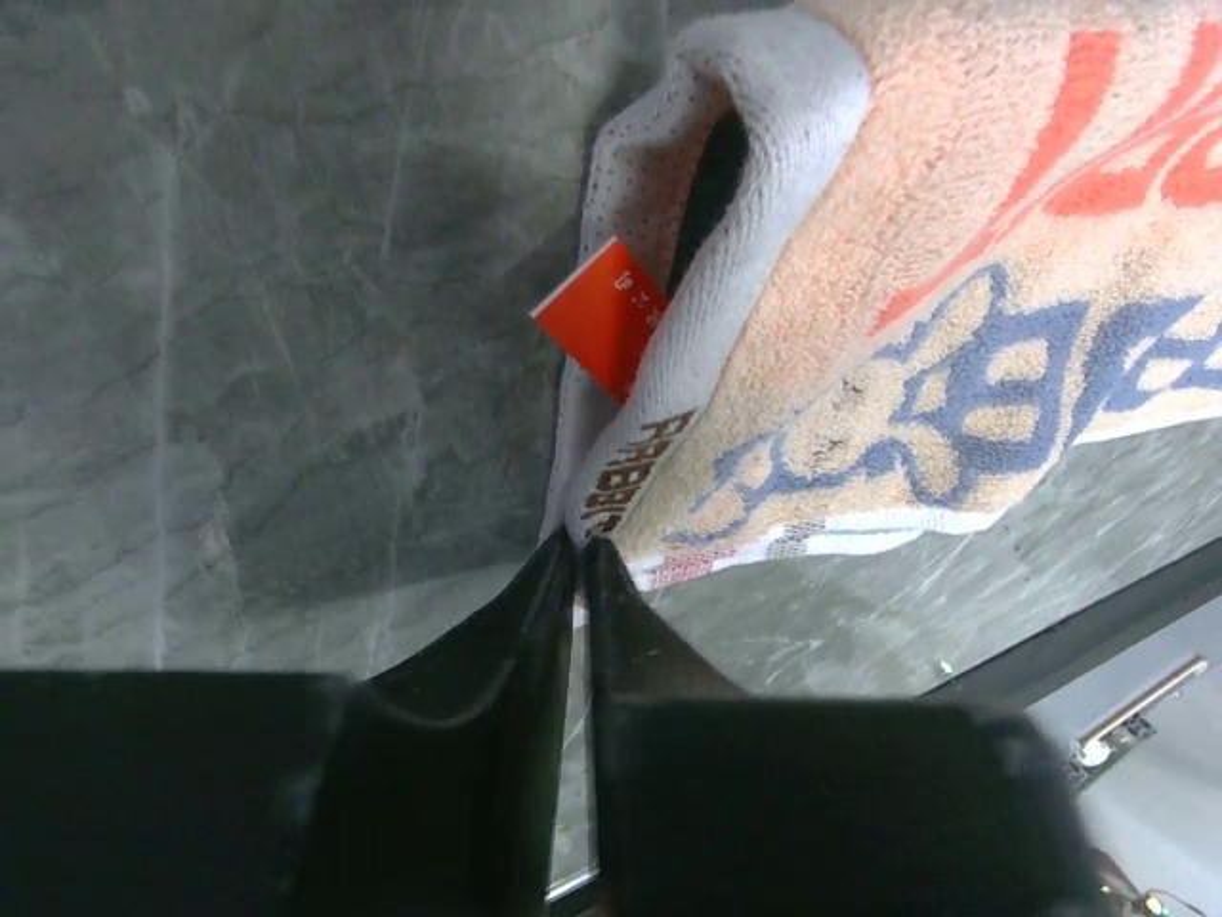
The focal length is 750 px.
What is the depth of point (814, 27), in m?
0.090
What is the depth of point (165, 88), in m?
0.074
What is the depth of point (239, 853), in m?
0.029
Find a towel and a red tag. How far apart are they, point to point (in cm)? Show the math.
Towel: pixel (917, 287), depth ≈ 12.3 cm
Red tag: pixel (608, 316), depth ≈ 11.2 cm
Offset across the image ≈ 5.2 cm
Depth offset = 12.3 − 11.2 = 1.1 cm
Total distance = √(offset across the image² + depth offset²) = √(5.2² + 1.1²) = 5.3 cm
